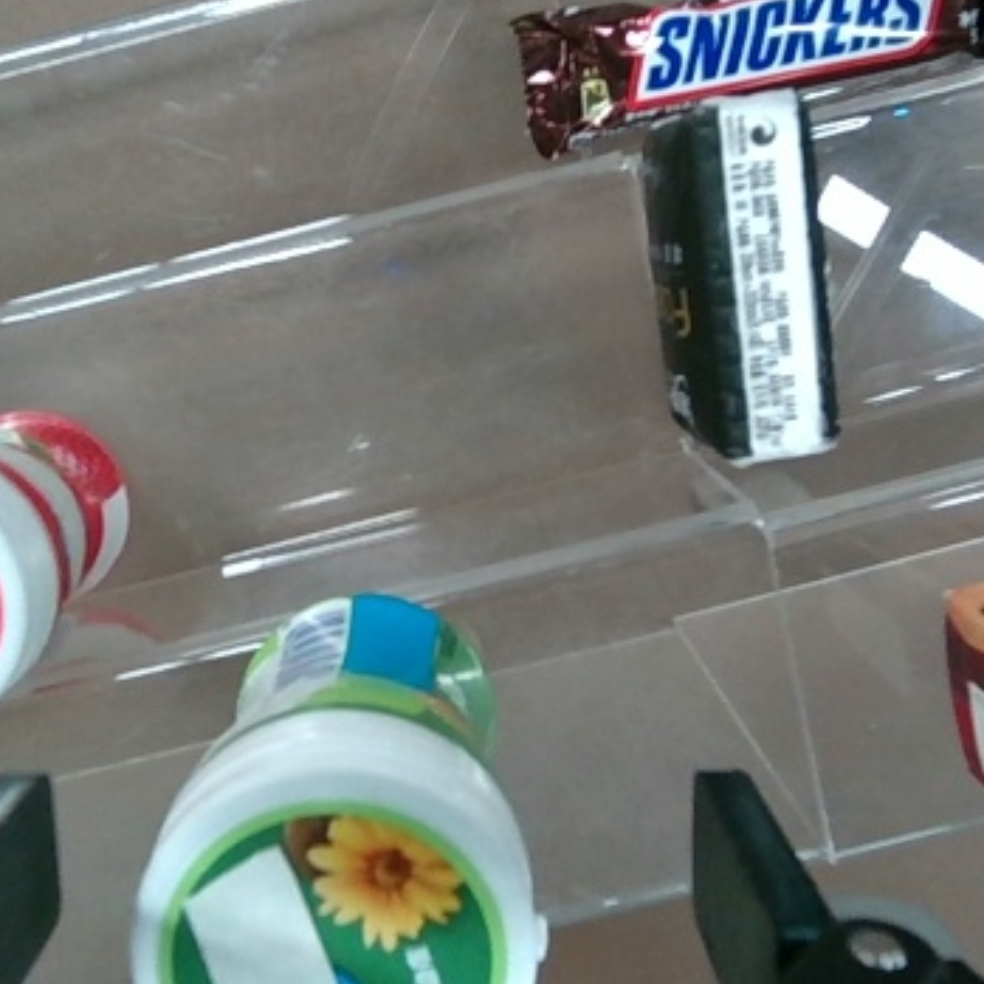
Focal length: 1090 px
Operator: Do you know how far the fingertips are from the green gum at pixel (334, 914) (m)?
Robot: 0.020 meters
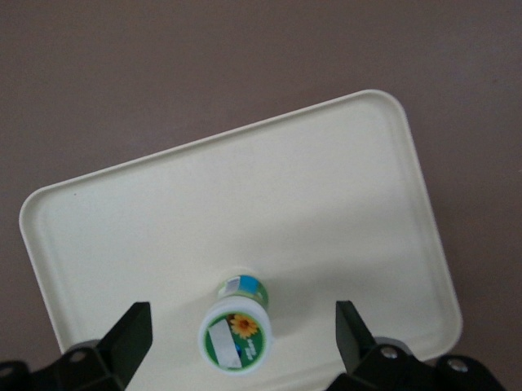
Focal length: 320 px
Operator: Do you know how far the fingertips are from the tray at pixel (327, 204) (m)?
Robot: 0.177 meters
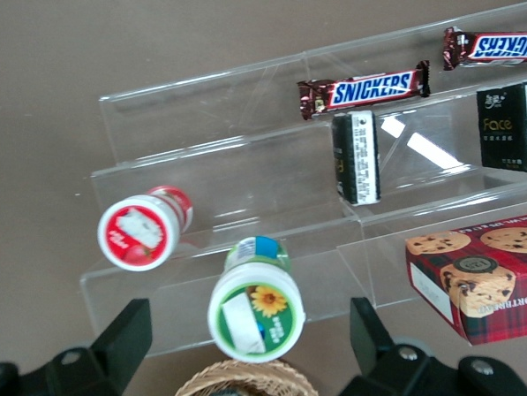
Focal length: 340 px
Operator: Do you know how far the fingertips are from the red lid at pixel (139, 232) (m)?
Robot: 0.126 meters
